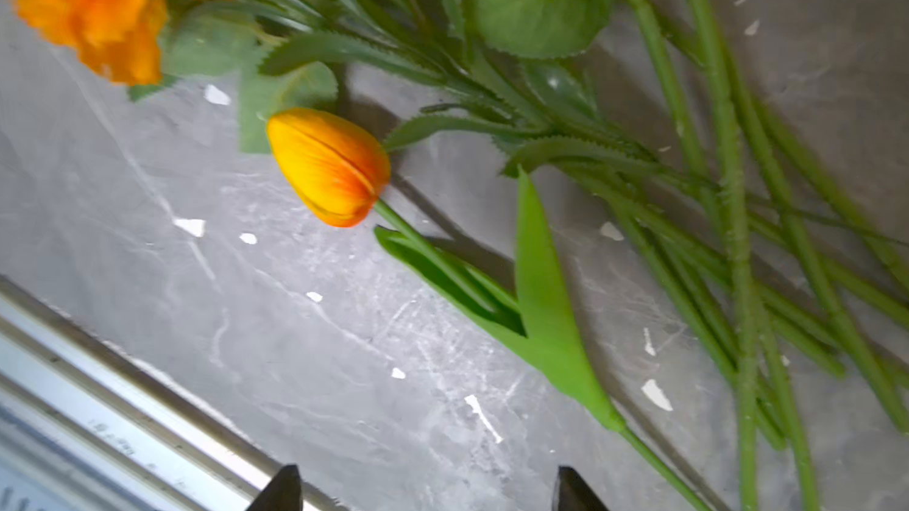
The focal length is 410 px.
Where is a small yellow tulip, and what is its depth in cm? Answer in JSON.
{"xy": [332, 161], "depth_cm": 13.9}
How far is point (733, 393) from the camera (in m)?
0.171
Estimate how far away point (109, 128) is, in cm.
17.7
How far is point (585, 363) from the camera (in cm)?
14.9
